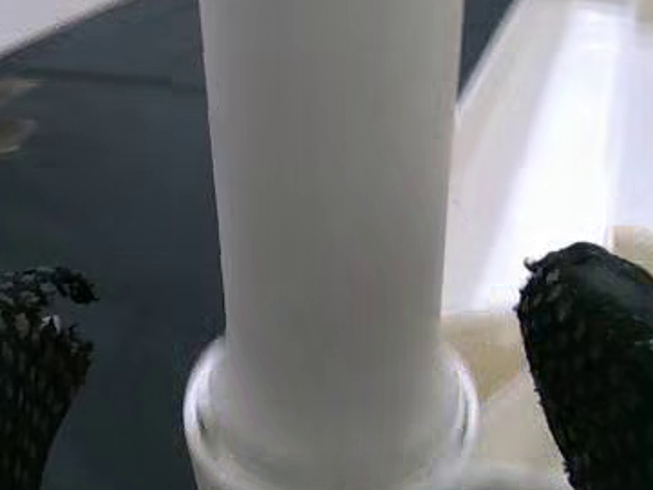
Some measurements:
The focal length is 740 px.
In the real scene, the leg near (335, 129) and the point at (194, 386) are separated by 7 cm, point to point.
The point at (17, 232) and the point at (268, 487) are 20 cm apart.
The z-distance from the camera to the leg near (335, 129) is 11 cm.
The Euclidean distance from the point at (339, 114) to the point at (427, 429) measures 7 cm.
